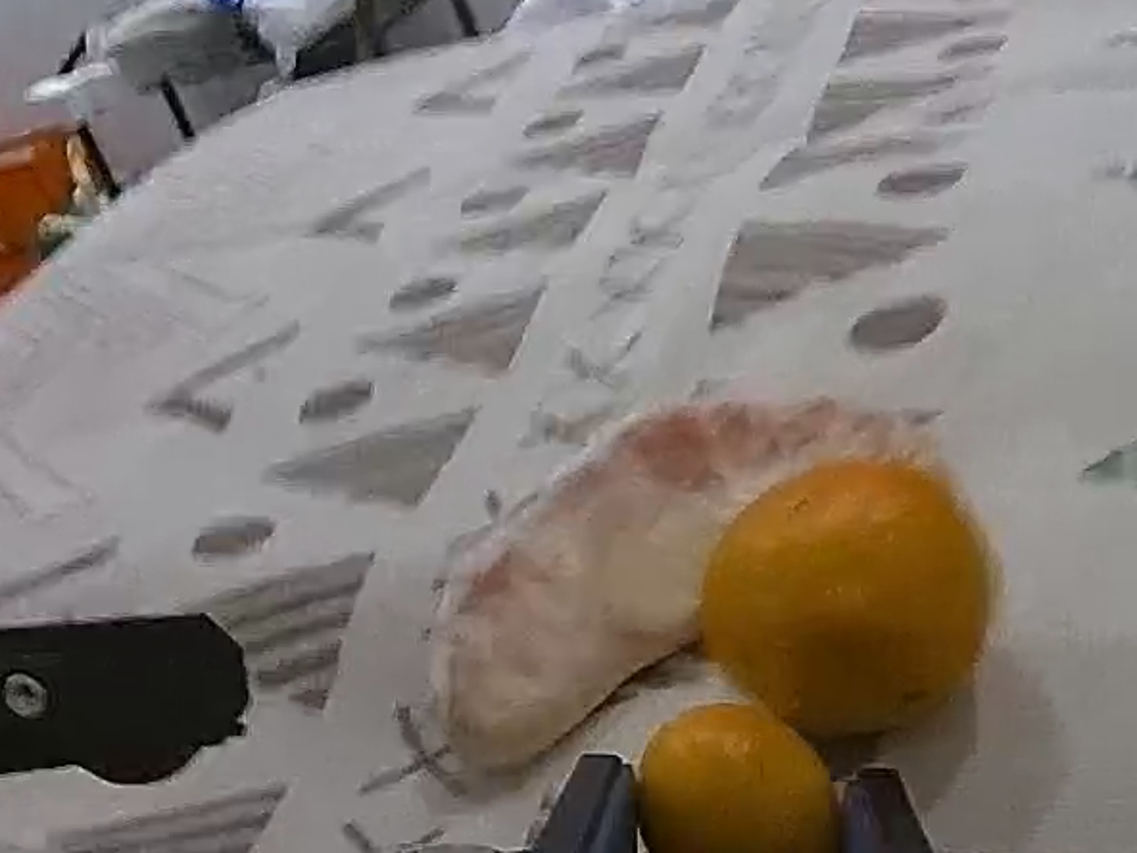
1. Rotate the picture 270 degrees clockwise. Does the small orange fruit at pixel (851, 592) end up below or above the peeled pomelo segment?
above
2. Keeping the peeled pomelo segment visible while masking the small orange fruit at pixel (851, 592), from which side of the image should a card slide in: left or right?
right
